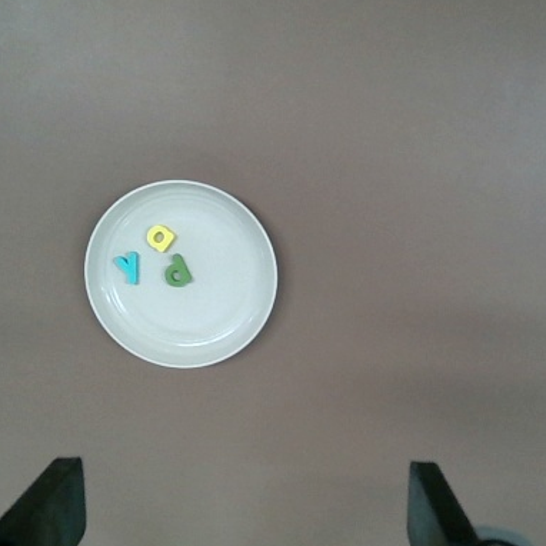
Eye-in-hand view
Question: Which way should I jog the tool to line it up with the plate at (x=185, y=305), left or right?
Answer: left

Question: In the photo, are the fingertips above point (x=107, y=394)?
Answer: no

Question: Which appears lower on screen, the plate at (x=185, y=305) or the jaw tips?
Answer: the jaw tips

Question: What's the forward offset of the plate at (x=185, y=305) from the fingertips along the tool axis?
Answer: 43.5 cm

